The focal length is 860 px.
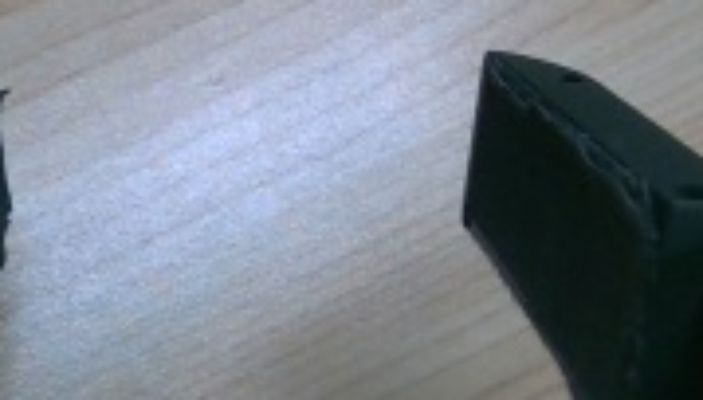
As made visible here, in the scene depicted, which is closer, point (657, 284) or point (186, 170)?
point (657, 284)

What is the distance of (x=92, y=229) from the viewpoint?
0.123m

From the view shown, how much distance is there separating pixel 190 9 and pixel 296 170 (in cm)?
3.4

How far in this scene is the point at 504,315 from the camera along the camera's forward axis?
14.2 centimetres

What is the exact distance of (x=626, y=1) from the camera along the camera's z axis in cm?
17.9

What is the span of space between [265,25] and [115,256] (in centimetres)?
5.0

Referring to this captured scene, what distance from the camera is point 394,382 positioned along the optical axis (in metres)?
0.131

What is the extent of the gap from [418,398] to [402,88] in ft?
0.172

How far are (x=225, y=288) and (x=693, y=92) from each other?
0.331 ft

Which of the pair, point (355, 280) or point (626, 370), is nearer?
point (626, 370)

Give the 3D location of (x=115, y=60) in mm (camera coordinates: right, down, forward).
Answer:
(-38, -23, 134)

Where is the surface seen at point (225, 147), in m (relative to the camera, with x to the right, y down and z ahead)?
(-0.020, -0.008, 0.136)

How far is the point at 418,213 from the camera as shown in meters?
0.143

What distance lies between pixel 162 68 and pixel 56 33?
0.018m

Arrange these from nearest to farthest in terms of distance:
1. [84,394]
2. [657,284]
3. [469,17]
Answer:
[657,284] < [84,394] < [469,17]

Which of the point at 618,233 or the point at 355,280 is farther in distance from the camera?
the point at 355,280

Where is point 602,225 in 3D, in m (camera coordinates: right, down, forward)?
(0.023, 0.002, 0.085)

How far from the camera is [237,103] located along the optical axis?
0.139 meters

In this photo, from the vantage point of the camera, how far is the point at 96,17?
0.446 ft

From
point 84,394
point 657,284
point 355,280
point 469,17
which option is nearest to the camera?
point 657,284

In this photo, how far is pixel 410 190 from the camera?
145mm

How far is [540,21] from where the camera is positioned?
0.555 ft

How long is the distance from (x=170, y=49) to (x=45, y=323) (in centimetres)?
5.0
